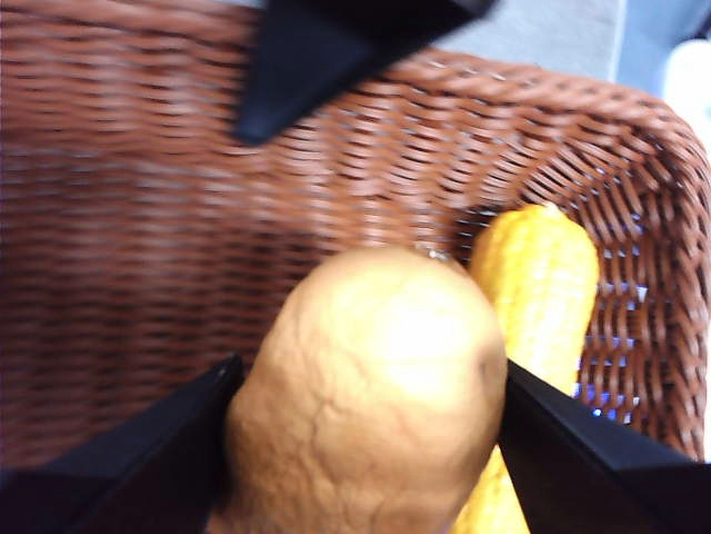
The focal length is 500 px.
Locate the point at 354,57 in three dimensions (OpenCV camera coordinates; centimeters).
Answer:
(-0.2, -5.7, 13.7)

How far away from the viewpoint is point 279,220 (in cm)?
20.5

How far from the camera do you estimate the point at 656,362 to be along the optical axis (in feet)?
0.63

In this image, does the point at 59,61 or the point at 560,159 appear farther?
the point at 560,159

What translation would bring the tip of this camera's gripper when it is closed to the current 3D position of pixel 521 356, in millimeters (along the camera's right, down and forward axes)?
(55, 4, 44)

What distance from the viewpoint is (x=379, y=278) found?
10.0 centimetres

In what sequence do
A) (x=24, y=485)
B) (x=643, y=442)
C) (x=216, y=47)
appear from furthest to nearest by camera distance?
(x=216, y=47) > (x=643, y=442) > (x=24, y=485)

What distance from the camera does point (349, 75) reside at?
0.14m

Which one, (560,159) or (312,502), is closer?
(312,502)

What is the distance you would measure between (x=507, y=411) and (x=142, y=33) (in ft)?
0.47

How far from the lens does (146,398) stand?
0.619 feet

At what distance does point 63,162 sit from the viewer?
0.19 m

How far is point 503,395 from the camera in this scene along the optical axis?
4.32 inches

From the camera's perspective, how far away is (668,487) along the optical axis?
6.6 centimetres

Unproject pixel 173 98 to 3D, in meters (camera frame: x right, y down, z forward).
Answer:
(-0.064, -0.057, 0.170)

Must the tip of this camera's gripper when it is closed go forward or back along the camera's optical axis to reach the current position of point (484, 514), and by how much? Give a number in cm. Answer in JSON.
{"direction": "forward", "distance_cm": 3.5}

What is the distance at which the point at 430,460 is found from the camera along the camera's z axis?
0.09 meters

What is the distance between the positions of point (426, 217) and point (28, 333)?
158 mm

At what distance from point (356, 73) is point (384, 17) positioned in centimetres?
1.6

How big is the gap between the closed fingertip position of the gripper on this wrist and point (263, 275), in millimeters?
85

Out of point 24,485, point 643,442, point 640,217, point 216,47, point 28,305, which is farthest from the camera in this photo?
point 640,217

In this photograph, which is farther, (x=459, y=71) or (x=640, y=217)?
(x=640, y=217)

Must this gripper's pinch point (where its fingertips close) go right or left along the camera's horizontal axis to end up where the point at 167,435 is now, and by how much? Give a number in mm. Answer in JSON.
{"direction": "left", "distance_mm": 35}

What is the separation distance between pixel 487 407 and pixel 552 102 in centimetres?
12.2

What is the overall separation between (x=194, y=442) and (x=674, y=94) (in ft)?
1.13

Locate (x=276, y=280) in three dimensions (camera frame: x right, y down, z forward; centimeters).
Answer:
(-3.6, 0.5, 20.5)

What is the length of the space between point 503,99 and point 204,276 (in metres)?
0.13
